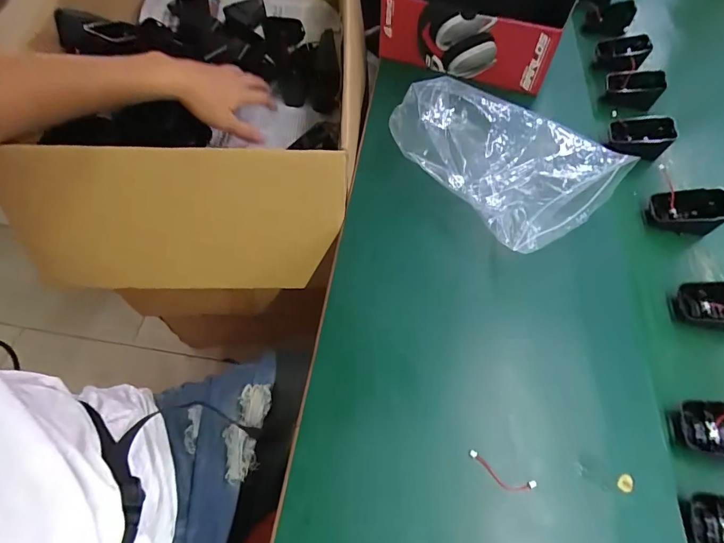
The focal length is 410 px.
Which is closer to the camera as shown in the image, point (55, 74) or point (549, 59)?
point (55, 74)

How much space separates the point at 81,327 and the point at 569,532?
1.198m

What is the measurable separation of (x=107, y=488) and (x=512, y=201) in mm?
467

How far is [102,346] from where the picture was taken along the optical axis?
109.6 centimetres

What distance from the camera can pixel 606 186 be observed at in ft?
1.428

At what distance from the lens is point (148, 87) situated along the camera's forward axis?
0.440 meters

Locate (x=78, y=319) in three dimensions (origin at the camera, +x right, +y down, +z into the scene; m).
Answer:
(-0.752, 0.128, 1.093)

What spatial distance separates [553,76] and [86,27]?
588 millimetres

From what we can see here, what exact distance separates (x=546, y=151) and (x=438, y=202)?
136 millimetres

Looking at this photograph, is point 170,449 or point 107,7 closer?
point 170,449

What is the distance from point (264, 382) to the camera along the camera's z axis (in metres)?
0.462

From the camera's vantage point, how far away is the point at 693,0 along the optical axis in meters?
1.018

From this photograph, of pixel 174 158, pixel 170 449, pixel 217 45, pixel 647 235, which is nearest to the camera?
pixel 174 158

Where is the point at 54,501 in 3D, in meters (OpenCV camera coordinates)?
(-0.221, 0.165, 0.295)

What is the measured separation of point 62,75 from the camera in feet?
1.334

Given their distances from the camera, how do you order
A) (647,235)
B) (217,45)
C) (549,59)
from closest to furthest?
(647,235), (549,59), (217,45)

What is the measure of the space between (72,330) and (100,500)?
0.959 m

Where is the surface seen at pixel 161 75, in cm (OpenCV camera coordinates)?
(-21.7, -21.2, 44.6)

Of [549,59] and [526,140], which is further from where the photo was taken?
[549,59]

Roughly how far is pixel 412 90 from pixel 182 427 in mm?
448

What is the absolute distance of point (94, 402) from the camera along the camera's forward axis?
16.66 inches

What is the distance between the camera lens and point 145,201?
0.406 metres

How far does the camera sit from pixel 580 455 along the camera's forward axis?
0.328 m
